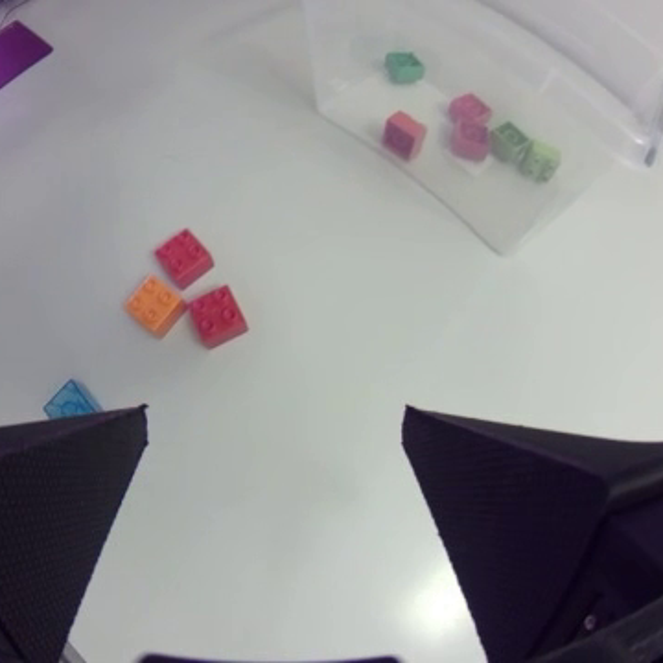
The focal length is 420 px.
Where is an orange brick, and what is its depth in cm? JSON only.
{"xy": [155, 304], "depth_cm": 28.5}
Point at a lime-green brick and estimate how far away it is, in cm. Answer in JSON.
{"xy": [507, 139], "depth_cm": 21.8}
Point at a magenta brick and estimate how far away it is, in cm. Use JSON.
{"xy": [404, 131], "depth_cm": 29.9}
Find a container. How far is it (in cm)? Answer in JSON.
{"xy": [560, 100], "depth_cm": 15.5}
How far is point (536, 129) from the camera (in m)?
0.19
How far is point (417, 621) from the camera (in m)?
0.21
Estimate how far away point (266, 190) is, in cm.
33.9
